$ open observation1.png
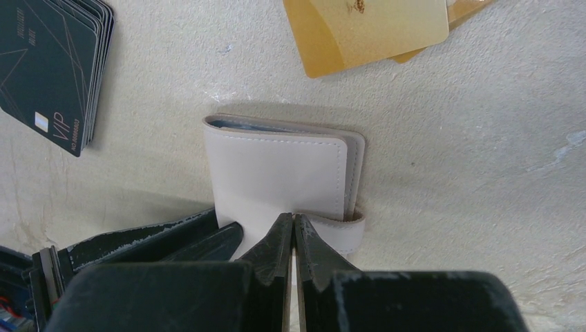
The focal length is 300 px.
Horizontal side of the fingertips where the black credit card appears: left
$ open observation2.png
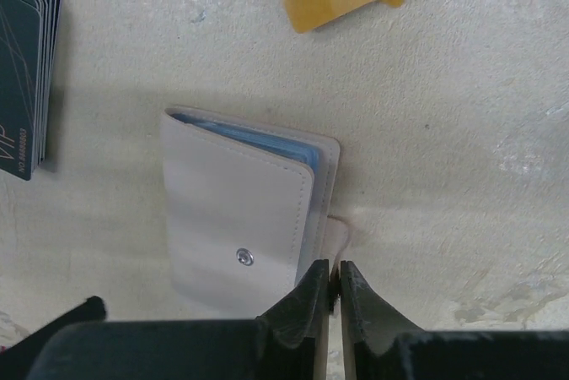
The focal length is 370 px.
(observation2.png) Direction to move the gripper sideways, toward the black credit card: left.
